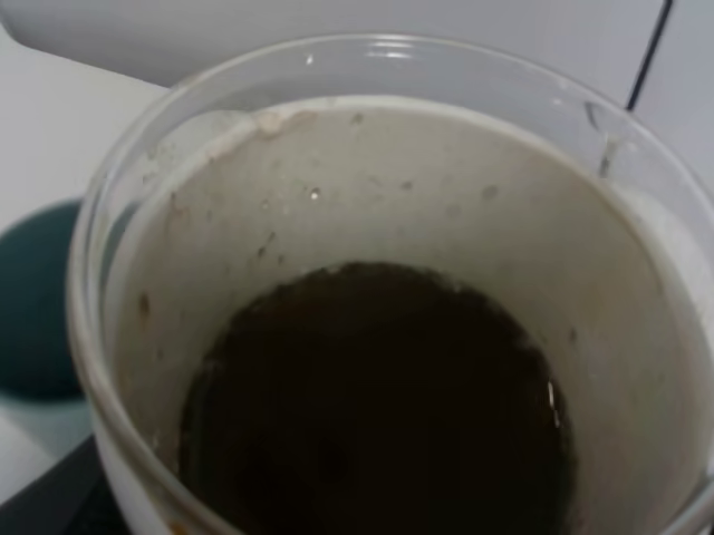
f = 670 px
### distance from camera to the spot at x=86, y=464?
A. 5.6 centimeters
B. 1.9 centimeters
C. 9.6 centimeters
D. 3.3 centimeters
C

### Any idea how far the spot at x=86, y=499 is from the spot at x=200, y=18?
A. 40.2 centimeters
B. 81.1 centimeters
A

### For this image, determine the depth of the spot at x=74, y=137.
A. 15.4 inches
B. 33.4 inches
A

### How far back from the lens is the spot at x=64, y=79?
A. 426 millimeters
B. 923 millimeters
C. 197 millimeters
A

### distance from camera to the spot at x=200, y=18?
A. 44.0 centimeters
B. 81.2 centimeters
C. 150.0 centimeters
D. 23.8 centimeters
A

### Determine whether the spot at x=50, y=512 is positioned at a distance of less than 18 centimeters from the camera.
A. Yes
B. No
A

